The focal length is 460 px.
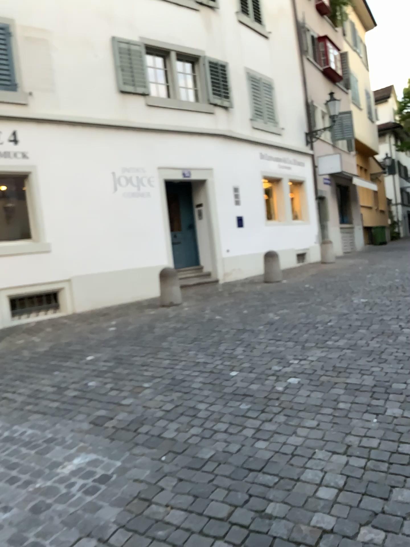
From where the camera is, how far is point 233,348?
15.6 feet

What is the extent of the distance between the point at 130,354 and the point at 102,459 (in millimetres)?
2158

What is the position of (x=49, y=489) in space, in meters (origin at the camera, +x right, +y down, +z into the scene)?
(-0.84, 1.21, 2.51)

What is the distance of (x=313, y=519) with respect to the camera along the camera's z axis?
6.65 ft

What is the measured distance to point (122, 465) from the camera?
266cm

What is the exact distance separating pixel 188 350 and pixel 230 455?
2.25 metres

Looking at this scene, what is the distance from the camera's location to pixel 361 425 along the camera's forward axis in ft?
9.29

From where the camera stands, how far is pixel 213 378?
12.9ft

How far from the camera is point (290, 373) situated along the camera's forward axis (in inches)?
151

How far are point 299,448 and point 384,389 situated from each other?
1.05 metres

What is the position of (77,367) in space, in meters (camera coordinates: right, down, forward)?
(-1.28, 1.01, 4.66)

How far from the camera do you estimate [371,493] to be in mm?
2164

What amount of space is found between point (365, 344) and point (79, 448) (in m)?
2.80

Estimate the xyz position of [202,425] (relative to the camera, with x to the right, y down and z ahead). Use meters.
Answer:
(-0.01, 1.05, 3.06)

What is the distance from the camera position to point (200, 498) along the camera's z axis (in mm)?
2271

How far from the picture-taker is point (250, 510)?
2.13m
